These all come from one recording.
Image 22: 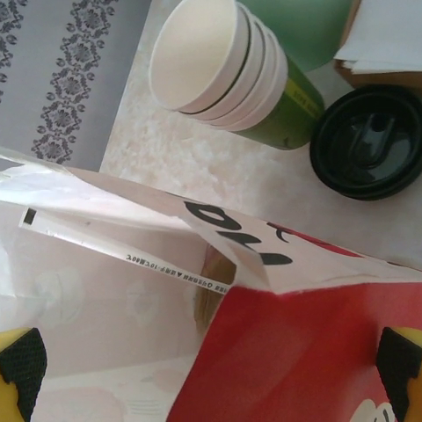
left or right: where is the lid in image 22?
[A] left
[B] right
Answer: [B]
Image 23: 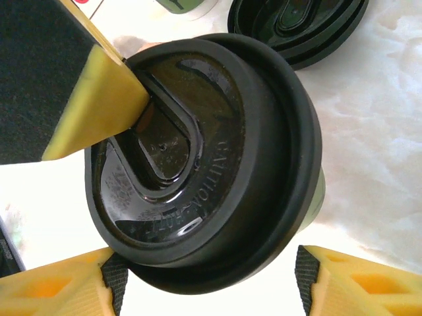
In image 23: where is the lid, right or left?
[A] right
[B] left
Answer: [A]
